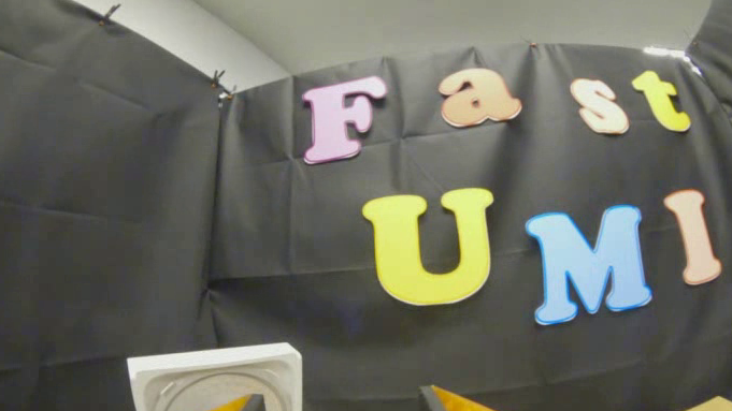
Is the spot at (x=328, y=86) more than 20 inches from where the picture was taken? yes
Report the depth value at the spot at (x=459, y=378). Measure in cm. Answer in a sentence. The spot at (x=459, y=378) has a depth from the camera of 73.9 centimeters.
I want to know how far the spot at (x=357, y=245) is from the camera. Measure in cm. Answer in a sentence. Seen from the camera, the spot at (x=357, y=245) lies at a depth of 93.6 centimeters.
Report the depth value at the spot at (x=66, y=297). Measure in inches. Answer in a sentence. From the lens, the spot at (x=66, y=297) is about 21.5 inches away.
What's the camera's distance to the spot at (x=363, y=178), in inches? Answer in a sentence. The spot at (x=363, y=178) is at a depth of 40.0 inches.
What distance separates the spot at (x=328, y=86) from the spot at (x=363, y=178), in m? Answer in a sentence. Measured point to point, the spot at (x=328, y=86) and the spot at (x=363, y=178) are 0.481 meters apart.
